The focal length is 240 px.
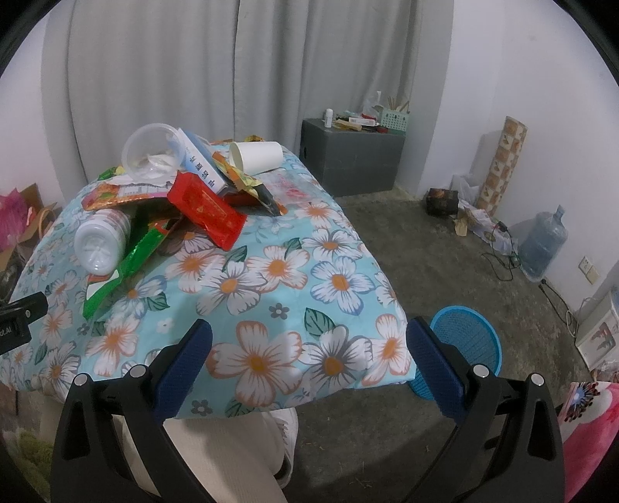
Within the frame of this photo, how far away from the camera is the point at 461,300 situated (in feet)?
2.701

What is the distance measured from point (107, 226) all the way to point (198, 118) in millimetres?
1073

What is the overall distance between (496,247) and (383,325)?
1.384 meters

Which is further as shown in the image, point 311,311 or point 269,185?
point 269,185

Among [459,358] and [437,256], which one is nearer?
[459,358]

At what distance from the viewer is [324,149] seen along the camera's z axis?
113.6 cm

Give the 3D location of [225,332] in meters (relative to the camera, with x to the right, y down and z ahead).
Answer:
(-0.066, 0.061, 0.175)

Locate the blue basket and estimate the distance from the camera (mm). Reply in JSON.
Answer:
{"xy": [470, 340], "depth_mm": 532}

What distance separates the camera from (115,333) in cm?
15.1

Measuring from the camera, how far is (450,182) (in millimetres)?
1462

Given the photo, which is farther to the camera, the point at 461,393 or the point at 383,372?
the point at 383,372

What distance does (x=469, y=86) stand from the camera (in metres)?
0.938

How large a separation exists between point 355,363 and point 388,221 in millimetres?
1117

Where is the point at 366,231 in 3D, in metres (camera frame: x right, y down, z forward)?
(0.277, -0.117, 1.118)

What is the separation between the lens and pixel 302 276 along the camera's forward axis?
0.230m

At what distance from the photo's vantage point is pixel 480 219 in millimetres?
1161

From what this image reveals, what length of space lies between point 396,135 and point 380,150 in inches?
5.86

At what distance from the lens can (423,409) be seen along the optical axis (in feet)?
1.724
